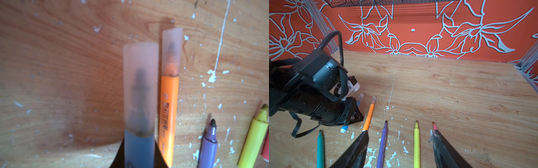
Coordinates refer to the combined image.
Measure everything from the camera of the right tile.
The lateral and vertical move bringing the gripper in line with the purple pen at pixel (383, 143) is 4.7 centimeters left and 18.9 centimeters down.
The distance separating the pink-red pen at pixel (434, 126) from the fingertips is 24.5 centimeters.
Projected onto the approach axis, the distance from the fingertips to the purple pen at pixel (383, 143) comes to 10.7 centimeters.
